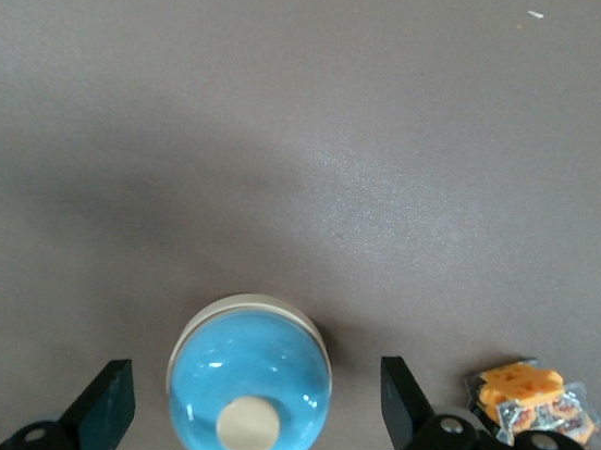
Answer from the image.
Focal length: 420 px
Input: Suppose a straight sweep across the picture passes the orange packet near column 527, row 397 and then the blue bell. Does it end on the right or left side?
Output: Left.
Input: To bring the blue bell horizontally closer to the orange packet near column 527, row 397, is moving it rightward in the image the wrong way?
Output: No.
